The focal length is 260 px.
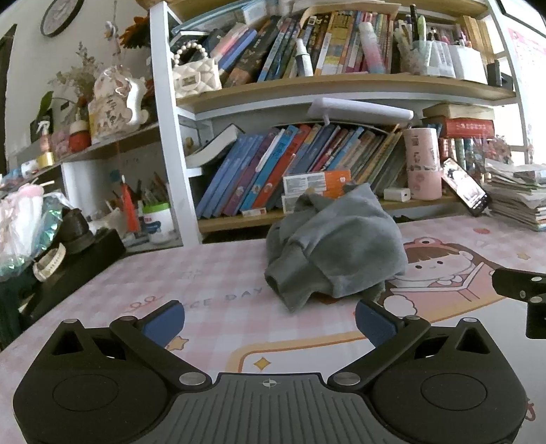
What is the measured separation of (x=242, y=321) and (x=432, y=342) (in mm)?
223

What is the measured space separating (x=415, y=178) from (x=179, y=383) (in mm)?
595

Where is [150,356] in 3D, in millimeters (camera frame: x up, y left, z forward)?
(-39, 36, 64)

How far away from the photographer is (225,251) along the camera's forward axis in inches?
19.22

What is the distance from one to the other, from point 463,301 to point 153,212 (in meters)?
0.642

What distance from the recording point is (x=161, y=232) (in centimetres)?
61.2

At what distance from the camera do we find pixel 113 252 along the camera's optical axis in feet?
1.816

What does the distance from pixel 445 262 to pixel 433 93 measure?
0.499 m

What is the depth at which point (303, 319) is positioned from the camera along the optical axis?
0.821ft

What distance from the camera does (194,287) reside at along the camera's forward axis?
0.357 metres

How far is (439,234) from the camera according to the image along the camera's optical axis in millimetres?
410

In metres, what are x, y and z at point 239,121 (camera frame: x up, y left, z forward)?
(0.286, 0.094, 0.704)

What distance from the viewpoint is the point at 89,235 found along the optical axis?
0.493 m

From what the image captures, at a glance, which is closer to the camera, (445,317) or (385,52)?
(445,317)

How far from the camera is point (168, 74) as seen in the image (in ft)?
1.536

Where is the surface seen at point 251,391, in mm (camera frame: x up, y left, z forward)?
(-40, 5, 53)

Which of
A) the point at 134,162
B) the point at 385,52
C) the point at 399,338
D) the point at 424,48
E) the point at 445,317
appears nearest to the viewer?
the point at 399,338

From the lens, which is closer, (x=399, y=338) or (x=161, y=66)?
(x=399, y=338)

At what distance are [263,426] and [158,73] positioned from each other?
0.613 meters

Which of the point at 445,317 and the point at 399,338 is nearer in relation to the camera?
the point at 399,338

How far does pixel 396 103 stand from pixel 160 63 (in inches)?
24.20

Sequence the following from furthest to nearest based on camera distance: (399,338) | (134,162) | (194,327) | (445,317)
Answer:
1. (134,162)
2. (194,327)
3. (445,317)
4. (399,338)

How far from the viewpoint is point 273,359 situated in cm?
19.9
